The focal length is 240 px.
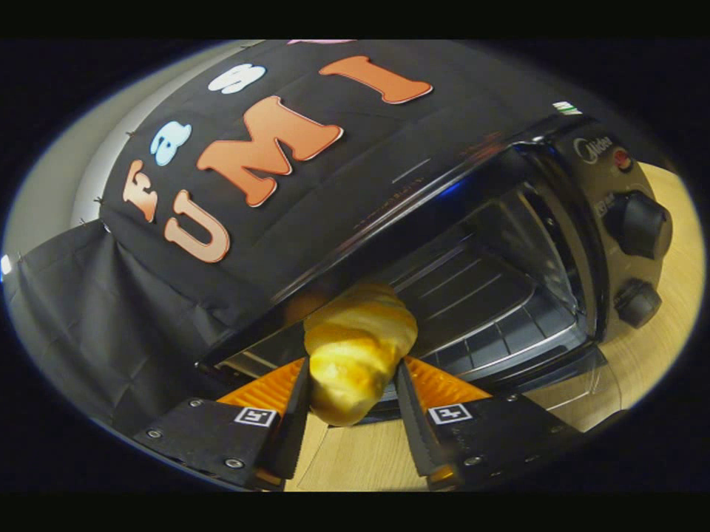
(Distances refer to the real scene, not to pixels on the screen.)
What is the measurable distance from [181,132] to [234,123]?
234mm

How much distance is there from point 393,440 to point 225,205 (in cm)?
78.2

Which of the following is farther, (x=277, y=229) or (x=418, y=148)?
(x=277, y=229)

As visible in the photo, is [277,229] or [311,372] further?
[277,229]

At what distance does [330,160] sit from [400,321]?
0.572 metres

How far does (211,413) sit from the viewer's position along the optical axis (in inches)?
2.34

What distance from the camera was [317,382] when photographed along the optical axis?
113 millimetres

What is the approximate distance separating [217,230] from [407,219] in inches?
30.98

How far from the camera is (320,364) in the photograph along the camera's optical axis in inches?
4.66

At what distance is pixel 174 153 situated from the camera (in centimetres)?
57.1

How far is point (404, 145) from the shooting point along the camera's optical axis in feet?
1.763

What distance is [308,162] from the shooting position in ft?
1.915

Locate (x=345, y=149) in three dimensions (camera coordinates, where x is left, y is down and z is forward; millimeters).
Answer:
(23, -344, 558)

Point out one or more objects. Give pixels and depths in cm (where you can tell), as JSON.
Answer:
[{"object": "wooden desk", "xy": [657, 332]}, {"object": "toaster oven", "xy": [465, 244]}, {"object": "wire rack", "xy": [472, 295]}, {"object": "golden bread roll", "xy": [356, 348], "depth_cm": 12.0}]

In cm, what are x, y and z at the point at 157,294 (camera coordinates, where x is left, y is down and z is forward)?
(91.9, 14.0, 84.8)

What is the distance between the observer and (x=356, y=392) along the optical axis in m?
0.107

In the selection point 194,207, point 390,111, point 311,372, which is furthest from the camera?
point 194,207

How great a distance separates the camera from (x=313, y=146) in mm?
559
